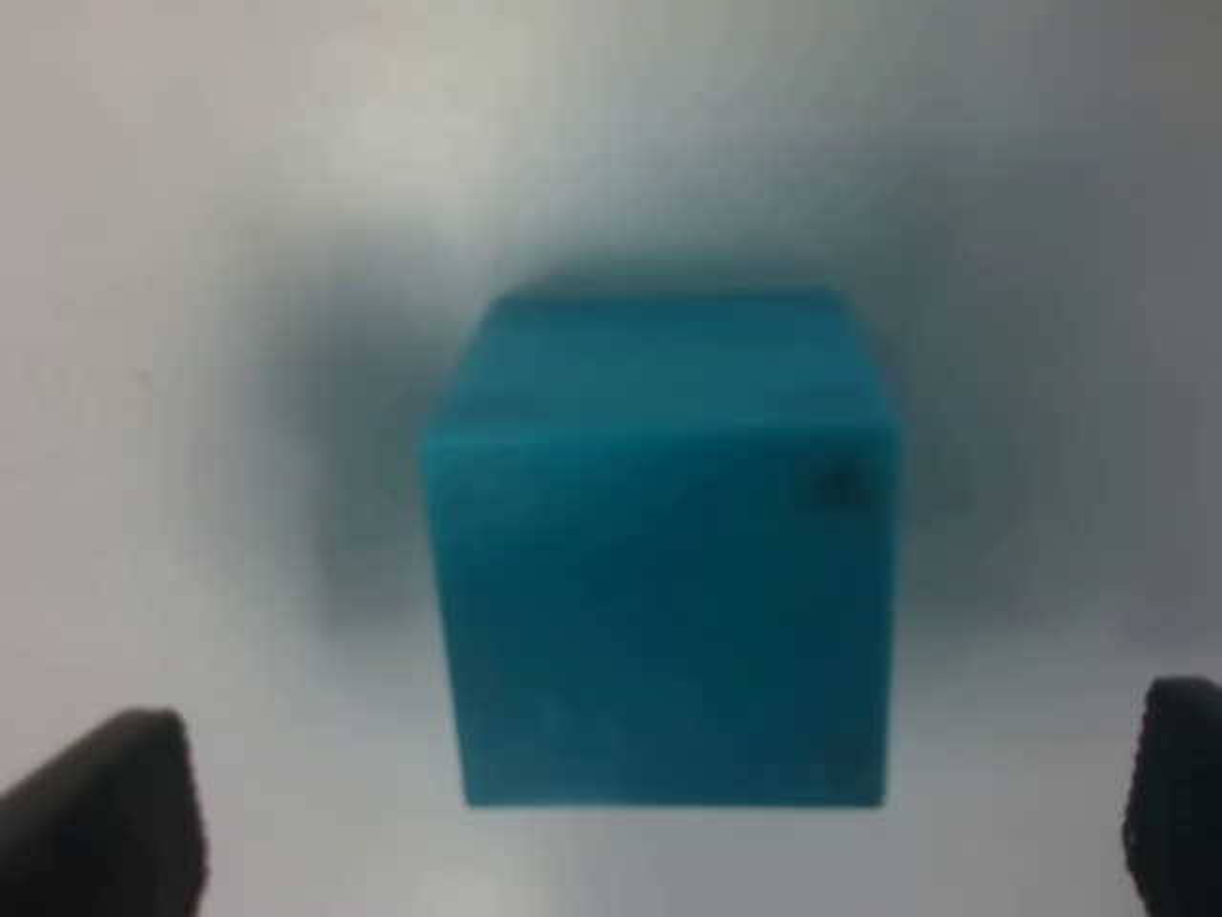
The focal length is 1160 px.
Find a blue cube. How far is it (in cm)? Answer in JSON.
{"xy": [659, 554], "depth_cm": 9.7}
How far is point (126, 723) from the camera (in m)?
0.112
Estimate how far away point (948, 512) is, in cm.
13.1
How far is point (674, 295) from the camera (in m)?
0.124
